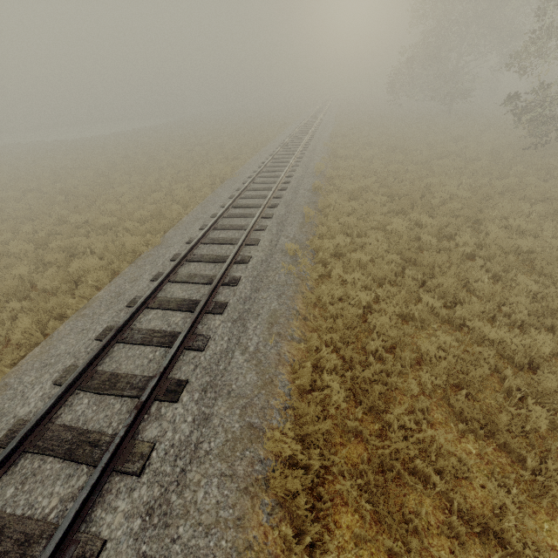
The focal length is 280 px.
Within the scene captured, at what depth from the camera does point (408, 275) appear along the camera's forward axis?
25.8 feet

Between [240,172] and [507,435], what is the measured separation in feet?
55.3

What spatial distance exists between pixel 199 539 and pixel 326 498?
1.70m

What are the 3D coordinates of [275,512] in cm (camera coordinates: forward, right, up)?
(376, -4, -315)

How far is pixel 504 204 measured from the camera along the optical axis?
35.7 feet

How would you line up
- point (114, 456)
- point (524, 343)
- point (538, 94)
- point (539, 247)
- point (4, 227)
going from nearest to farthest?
point (114, 456), point (524, 343), point (539, 247), point (4, 227), point (538, 94)

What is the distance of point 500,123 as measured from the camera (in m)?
23.8

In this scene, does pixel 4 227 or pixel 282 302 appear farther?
pixel 4 227

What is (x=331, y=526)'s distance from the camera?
3.62m

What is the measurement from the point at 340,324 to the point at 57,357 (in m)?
6.03

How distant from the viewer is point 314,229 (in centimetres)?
1030

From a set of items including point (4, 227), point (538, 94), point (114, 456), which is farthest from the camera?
point (538, 94)

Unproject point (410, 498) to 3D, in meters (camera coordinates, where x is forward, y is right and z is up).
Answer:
(3.97, 1.87, -3.12)

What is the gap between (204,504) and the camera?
363 centimetres

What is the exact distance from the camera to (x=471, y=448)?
4426 millimetres

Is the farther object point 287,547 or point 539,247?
point 539,247

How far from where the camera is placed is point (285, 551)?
3523 mm

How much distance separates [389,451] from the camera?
3986 mm

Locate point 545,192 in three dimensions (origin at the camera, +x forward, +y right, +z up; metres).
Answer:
(11.45, 10.93, 3.56)

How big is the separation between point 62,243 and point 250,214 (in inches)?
282

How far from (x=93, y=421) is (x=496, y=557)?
5.75 m

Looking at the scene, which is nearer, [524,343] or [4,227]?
[524,343]
